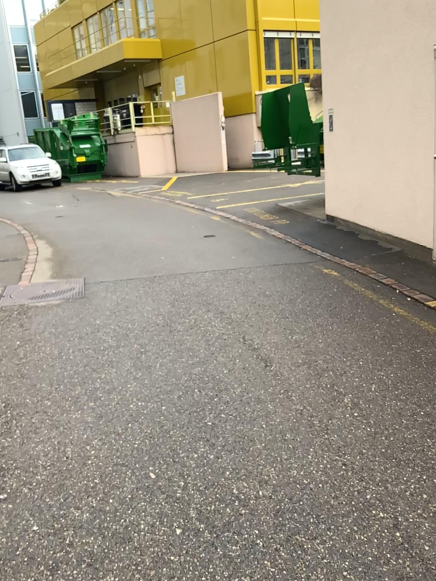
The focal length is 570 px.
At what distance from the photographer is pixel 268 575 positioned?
202 centimetres

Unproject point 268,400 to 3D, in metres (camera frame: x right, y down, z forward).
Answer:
(0.29, 0.63, 3.30)

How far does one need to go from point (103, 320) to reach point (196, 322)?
2.63ft

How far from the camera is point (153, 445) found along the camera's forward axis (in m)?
2.87

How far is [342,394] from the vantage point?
3.33 meters

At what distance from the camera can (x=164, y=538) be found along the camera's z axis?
222cm

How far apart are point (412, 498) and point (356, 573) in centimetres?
51

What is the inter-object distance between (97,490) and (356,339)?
2.32 meters

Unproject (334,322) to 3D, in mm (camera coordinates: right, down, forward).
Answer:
(920, 256, 4507)

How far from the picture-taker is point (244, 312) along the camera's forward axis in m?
4.81

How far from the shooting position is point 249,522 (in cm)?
228

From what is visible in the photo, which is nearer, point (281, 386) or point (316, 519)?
point (316, 519)

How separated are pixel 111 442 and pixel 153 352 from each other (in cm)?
121

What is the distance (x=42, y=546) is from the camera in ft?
7.24

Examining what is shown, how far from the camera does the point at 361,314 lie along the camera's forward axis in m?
4.67

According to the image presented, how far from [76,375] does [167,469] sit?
1296mm

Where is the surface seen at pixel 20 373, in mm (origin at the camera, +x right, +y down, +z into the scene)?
(-1330, 560, 3809)

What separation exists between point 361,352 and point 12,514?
246 centimetres

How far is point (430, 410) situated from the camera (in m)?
3.10
